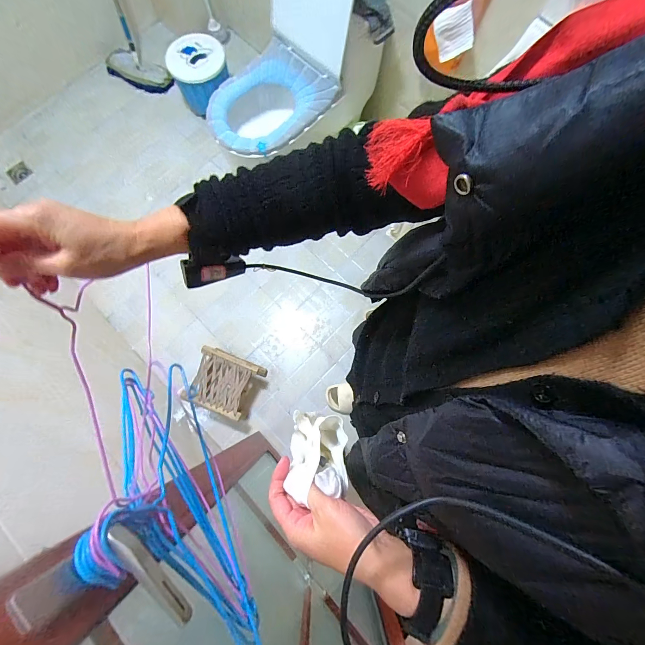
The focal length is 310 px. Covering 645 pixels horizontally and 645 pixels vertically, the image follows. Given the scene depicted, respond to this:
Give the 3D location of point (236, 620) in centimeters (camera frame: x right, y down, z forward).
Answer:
(-11.7, 40.6, 42.5)

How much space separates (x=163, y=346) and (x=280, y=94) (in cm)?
116.2

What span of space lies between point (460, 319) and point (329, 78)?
53.14 inches

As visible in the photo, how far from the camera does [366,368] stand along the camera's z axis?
450 millimetres

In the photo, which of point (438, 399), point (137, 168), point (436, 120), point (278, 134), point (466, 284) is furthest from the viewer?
point (137, 168)

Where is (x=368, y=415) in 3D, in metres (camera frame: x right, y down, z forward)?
(0.061, 0.123, 0.412)

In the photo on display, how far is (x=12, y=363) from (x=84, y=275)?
0.685 m

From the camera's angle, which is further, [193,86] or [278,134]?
[193,86]

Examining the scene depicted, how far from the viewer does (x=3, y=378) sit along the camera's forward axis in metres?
0.667

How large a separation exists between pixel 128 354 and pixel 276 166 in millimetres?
1254

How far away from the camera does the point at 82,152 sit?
4.960 feet

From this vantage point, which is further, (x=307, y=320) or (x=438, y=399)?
(x=307, y=320)

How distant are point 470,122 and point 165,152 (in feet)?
6.104

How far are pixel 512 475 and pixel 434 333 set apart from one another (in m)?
0.113

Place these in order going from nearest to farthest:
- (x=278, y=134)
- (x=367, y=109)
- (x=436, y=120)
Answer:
(x=436, y=120) < (x=278, y=134) < (x=367, y=109)

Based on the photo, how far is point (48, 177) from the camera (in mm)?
1572

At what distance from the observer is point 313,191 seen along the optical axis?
0.314m

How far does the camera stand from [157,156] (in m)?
1.604

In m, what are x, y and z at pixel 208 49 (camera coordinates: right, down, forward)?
(-0.509, -1.220, 1.391)

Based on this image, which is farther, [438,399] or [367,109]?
[367,109]

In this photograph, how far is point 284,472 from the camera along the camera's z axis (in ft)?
1.111

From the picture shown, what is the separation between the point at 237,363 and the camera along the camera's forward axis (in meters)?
1.255

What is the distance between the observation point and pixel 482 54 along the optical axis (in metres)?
1.023
